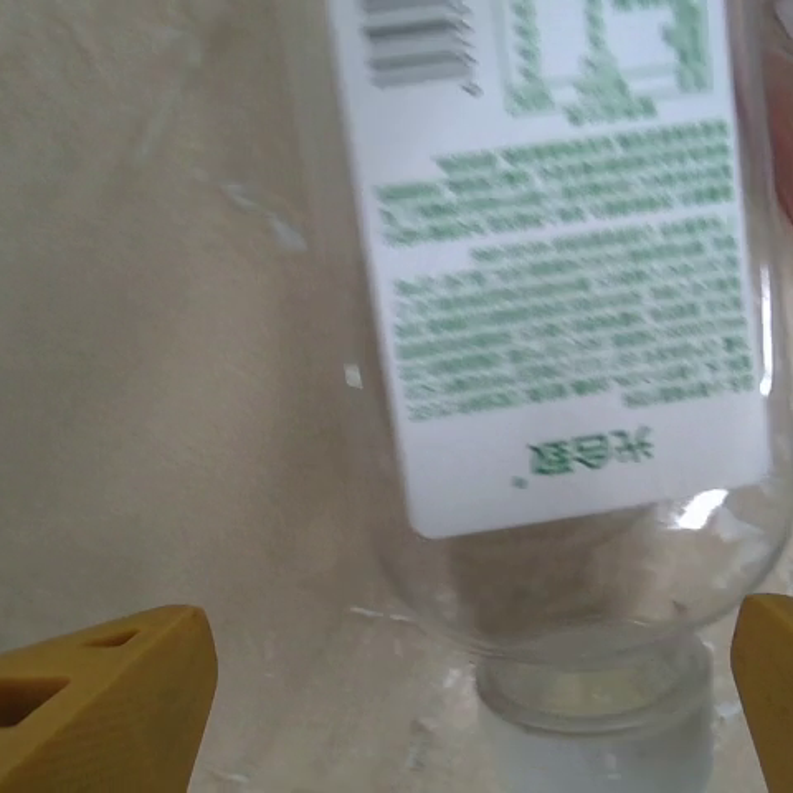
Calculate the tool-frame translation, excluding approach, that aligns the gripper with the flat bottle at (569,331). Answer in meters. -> Right by 0.014 meters, up by 0.040 meters.
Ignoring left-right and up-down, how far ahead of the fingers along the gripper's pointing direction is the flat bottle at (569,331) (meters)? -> Roughly 0.015 meters.
